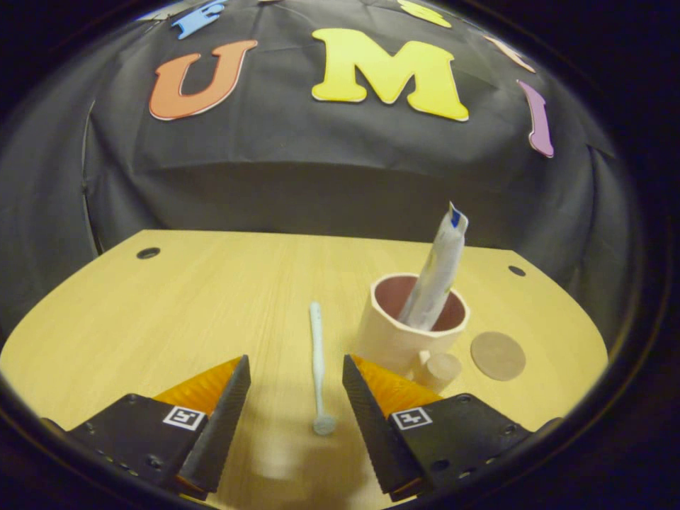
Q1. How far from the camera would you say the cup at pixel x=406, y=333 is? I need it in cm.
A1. Its depth is about 12.5 cm.

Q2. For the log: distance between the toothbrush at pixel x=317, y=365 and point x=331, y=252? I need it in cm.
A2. Around 28.0 cm, point to point.

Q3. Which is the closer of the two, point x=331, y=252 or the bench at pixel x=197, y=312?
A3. The bench at pixel x=197, y=312 sits closer.

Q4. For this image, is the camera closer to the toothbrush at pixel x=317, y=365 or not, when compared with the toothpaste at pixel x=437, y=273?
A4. no

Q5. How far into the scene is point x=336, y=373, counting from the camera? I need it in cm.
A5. It's about 18.7 cm away.

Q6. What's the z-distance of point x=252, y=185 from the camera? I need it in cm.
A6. Point x=252, y=185 sits about 45.1 cm away.

